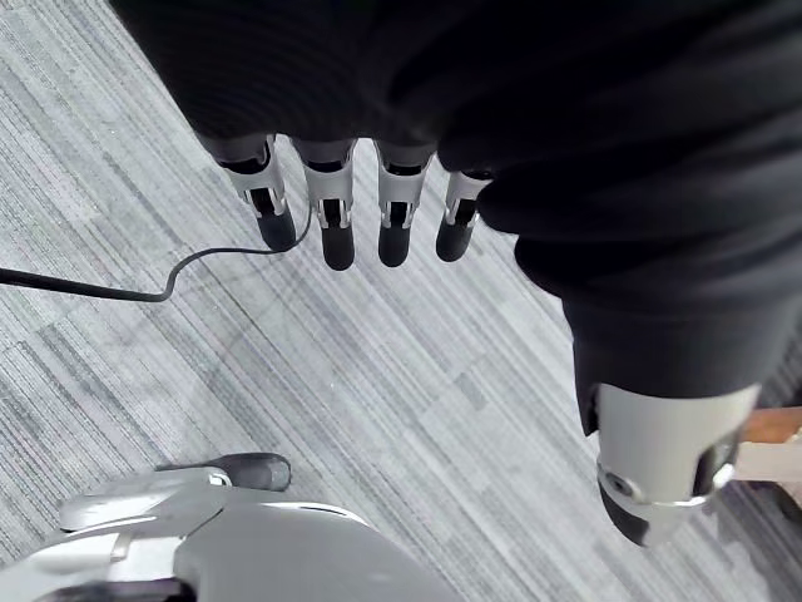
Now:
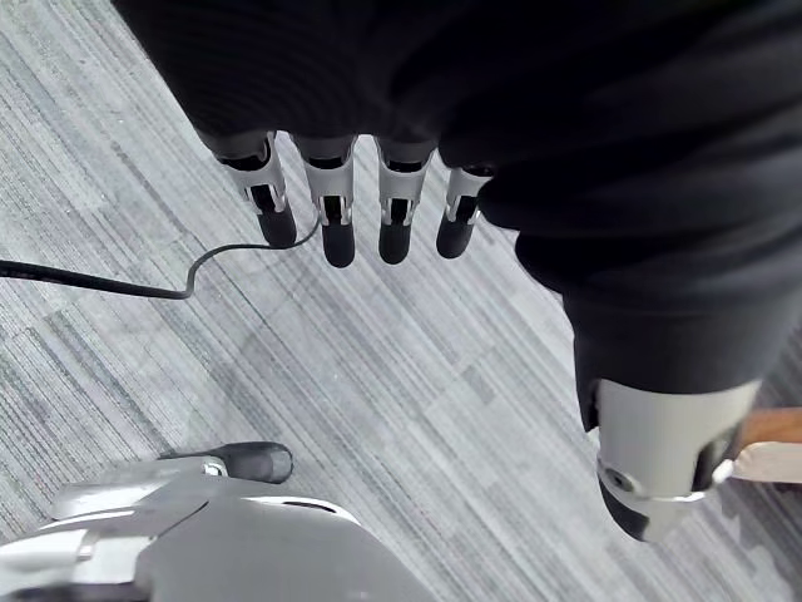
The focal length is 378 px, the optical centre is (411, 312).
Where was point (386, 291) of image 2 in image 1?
[380, 300]
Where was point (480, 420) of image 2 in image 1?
[473, 426]
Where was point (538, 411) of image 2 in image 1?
[528, 416]
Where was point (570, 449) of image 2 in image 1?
[558, 453]
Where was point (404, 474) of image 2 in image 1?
[400, 481]
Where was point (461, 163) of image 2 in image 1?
on the gripper
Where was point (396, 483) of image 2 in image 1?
[392, 490]
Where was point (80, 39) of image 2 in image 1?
[70, 48]
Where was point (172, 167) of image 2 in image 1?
[166, 178]
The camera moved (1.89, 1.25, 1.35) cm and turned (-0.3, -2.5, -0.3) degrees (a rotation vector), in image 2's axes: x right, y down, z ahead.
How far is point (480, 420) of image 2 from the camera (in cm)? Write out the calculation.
Match in image 1: (473, 426)
Lens distortion: small
With the camera's turn undone = (473, 426) rotated by (0.3, 2.5, 0.3) degrees = (489, 425)
Parallax in x = 489 − 480 = 9 px, too small to triangulate
Depth ≈ 63.0 cm
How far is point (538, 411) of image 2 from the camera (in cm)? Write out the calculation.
Match in image 1: (528, 416)
Lens distortion: small
With the camera's turn undone = (528, 416) rotated by (0.3, 2.5, 0.3) degrees = (546, 416)
Parallax in x = 546 − 538 = 8 px, too small to triangulate
Depth ≈ 65.7 cm
